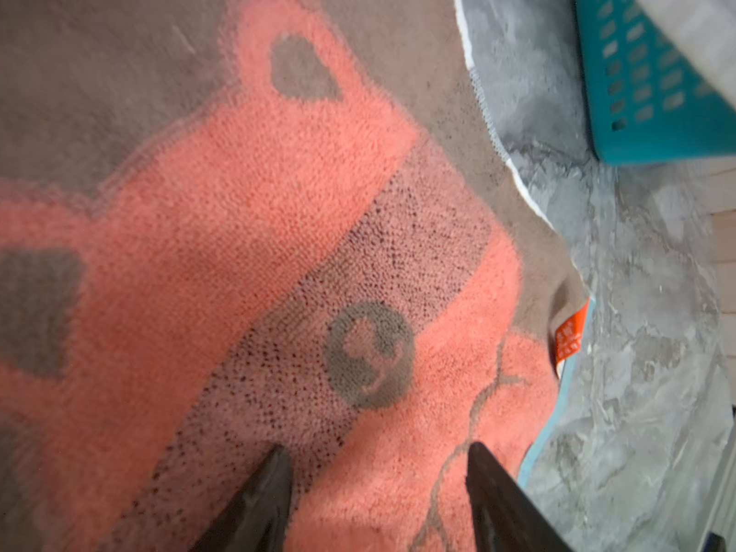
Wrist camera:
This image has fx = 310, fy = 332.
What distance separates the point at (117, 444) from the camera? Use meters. 0.069 m
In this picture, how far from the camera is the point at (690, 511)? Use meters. 0.294 m
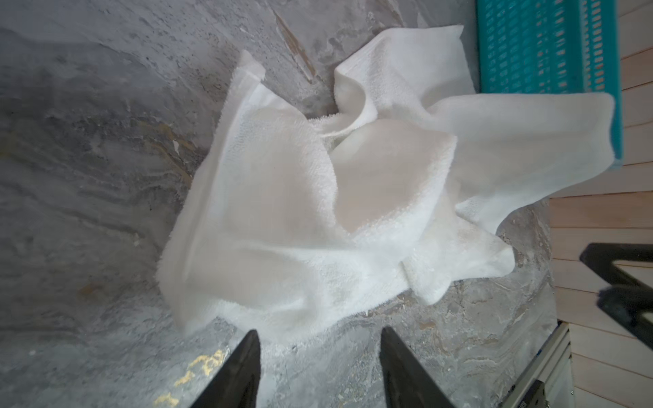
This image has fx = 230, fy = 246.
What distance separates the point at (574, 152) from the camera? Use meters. 0.216 m
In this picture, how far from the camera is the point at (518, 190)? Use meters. 0.247 m
